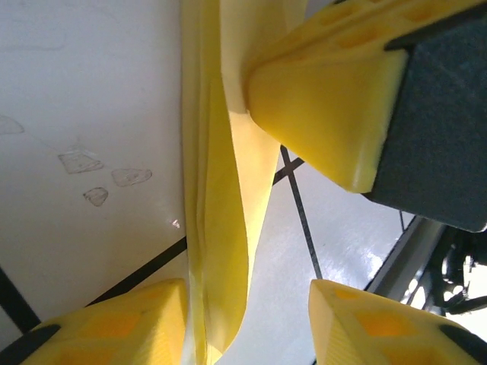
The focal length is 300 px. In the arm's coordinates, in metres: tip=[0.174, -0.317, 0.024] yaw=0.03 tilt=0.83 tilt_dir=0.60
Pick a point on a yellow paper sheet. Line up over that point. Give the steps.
Yellow paper sheet: at (229, 155)
Where the gripper would land: (227, 285)
Gap right in the image ≈ -0.002 m
Gap up in the image ≈ 0.043 m
Image right, in the arm's axes = (cos(yaw), sin(yaw)) = (cos(0.03), sin(0.03)) = (1.000, 0.030)
Image up, in the arm's axes = (-sin(yaw), cos(yaw)) = (-0.030, 1.000)
Move = gap right × image right + gap up × image up = -0.002 × (1.000, 0.030) + 0.043 × (-0.030, 1.000) = (-0.003, 0.043) m
New position = tip + move = (0.174, -0.317) + (-0.003, 0.043) = (0.171, -0.274) m
Distance to move = √((-0.003)² + 0.043²) = 0.043 m
Lined up before the move (within 0.02 m)? 0.043 ≥ 0.02, so no
